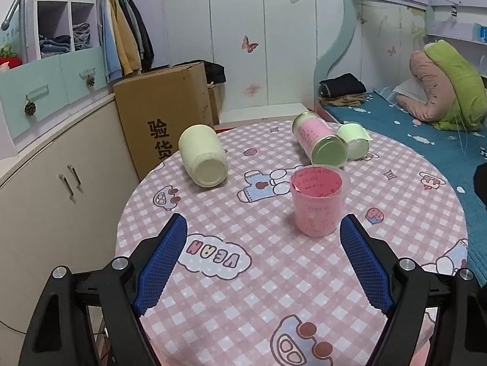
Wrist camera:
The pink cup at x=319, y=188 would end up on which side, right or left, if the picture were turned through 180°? left
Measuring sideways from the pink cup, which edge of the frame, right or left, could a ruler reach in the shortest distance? right
